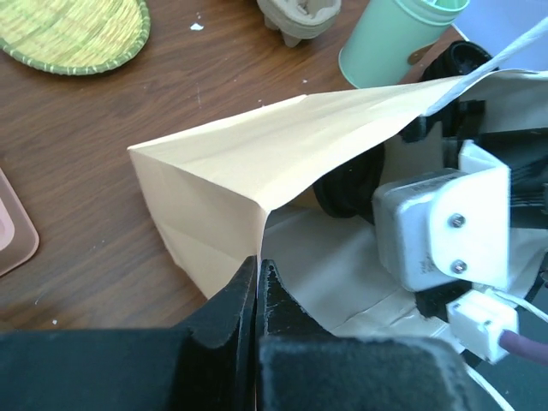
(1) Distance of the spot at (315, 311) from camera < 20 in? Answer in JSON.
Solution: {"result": true}
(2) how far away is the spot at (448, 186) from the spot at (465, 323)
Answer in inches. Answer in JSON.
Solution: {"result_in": 2.1}
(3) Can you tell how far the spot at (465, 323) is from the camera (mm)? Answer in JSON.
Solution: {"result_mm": 124}
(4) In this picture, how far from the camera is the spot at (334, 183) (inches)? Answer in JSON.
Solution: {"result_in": 10.8}
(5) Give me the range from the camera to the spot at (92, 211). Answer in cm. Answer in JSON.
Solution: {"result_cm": 35.5}
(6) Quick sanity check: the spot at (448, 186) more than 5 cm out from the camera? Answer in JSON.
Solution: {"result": true}
